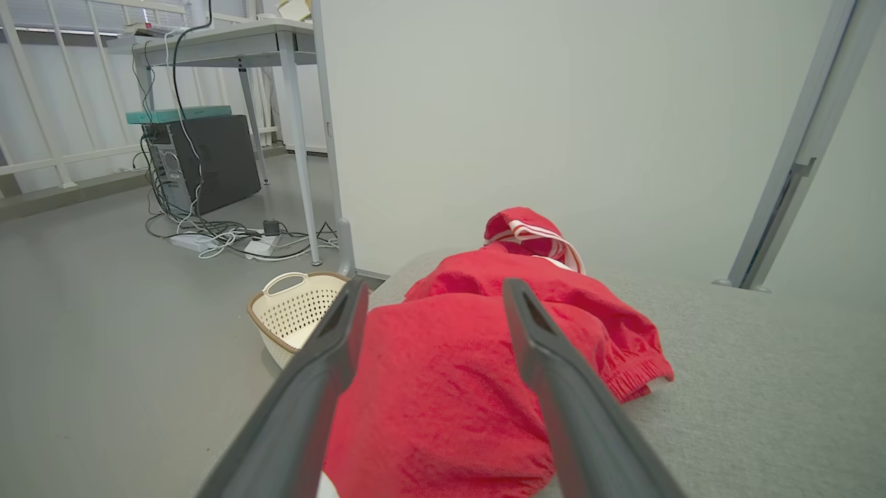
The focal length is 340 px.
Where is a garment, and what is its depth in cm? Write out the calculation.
Pixel: (470, 366)
Edges: (404, 299), (551, 476)
Span in the image = sqrt((551 - 404)**2 + (476 - 299)**2) = 230 px
Actual span ~ 12.6 cm
Distance = focal length * actual span / span in the image = 340 * 12.6 / 230 = 18.6 cm
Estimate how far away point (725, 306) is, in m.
0.376
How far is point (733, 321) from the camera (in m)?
0.345
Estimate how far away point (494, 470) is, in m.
0.169
